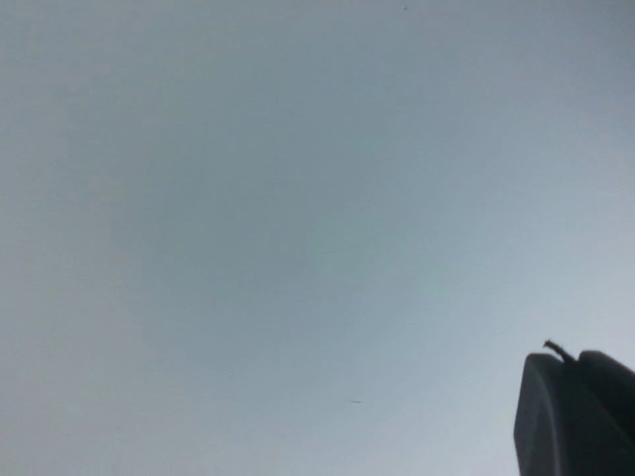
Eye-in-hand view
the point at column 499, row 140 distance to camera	18.0 inches
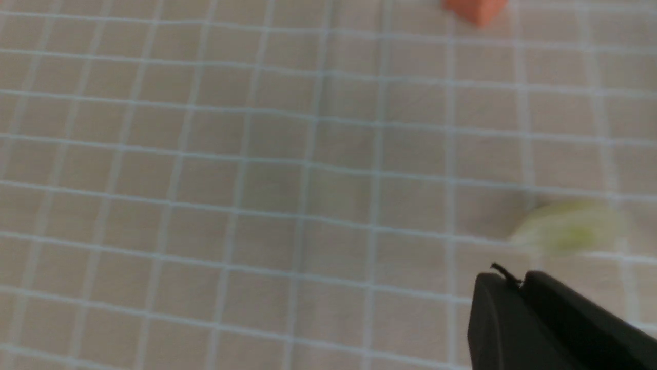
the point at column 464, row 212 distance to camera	11.7 inches
